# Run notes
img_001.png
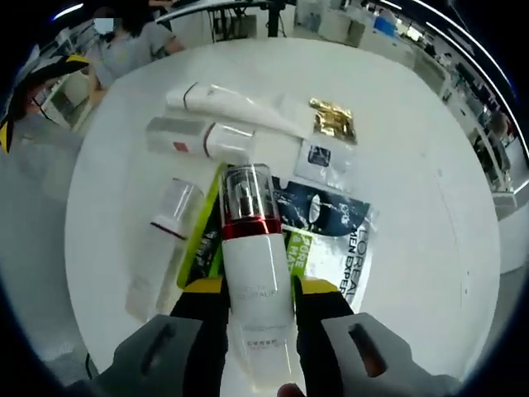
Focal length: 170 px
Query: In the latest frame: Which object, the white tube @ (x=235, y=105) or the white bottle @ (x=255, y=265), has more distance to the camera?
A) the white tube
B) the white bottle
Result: A
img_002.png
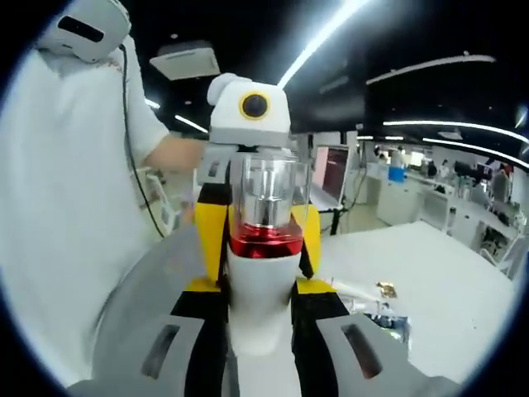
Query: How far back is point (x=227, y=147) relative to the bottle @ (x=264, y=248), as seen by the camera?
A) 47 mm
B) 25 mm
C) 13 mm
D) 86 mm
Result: D
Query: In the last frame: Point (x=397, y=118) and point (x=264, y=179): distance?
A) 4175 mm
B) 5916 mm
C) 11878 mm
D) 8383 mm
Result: B
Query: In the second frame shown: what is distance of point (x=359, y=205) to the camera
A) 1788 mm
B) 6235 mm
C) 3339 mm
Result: C
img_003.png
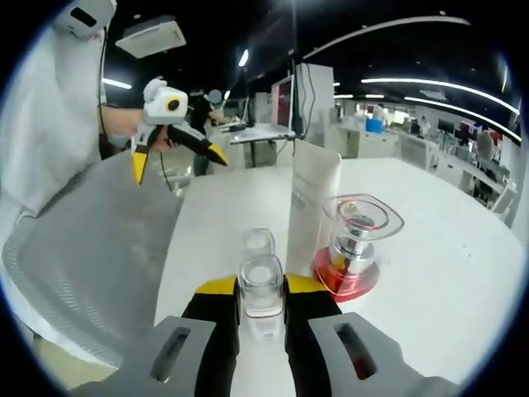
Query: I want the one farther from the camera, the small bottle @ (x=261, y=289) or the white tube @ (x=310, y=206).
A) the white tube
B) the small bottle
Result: A
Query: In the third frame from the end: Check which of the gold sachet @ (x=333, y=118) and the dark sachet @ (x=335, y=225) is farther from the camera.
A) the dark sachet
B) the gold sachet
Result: B
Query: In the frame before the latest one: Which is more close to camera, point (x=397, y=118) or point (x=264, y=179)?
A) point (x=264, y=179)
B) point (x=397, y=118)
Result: A
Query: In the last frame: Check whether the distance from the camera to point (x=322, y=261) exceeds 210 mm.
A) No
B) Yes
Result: A
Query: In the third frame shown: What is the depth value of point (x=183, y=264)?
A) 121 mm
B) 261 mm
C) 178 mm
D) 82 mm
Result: B
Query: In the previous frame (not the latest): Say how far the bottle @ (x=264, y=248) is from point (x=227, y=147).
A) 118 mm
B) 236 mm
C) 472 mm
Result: A
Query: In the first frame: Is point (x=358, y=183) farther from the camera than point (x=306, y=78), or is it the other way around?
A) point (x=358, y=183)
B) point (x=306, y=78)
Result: B
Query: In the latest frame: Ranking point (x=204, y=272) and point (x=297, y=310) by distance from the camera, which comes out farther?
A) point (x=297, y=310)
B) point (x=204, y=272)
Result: B
